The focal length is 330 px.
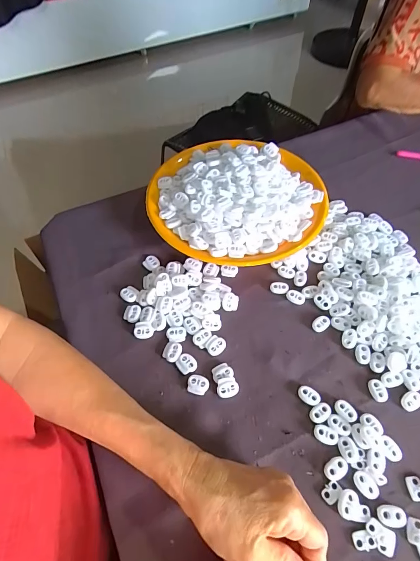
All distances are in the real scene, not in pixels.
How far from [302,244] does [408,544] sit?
29.9 cm

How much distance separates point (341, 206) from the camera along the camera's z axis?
48.4 centimetres

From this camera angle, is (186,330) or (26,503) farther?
(186,330)

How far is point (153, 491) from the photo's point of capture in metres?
0.287

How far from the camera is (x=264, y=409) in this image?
32.9 cm

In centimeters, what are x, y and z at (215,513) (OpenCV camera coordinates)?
(0.4, 16.2, 22.8)

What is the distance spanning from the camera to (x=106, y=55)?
1.952 metres

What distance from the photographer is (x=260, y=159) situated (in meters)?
0.458

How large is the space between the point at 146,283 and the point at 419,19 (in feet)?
2.134

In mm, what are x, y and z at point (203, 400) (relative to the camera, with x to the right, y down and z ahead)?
(-7, 122, 332)

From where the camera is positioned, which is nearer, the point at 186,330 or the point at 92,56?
the point at 186,330

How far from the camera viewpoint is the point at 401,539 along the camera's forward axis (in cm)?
26.9

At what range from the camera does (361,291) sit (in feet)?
1.267

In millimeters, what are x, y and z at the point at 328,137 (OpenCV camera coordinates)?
(212, -256, 585)

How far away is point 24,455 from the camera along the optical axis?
0.233m

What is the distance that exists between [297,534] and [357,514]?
8.3cm

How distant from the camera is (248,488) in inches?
9.43

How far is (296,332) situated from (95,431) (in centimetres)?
23.0

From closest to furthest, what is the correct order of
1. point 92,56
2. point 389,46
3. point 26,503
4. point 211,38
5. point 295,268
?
point 26,503 → point 295,268 → point 389,46 → point 92,56 → point 211,38

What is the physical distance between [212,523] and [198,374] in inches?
5.44

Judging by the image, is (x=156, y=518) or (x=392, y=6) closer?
(x=156, y=518)

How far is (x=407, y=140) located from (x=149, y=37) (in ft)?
7.235

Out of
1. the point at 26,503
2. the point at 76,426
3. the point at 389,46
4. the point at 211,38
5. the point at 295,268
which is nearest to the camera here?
the point at 26,503
